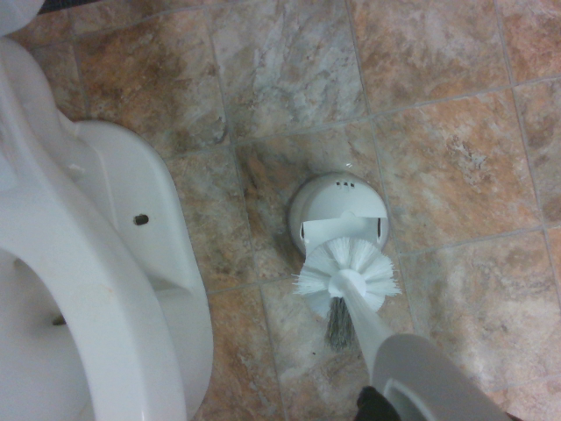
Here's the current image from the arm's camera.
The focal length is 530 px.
Query: How far is the surface at (514, 108) from where the picture was taken? [mm] Digits only.
Result: 738
Query: At what distance from the camera does the surface at (223, 127) appear? [mm] Digits only.
Result: 751
Query: Could you estimate how far the surface at (205, 260) is from the camera? [mm] Digits only.
Result: 741
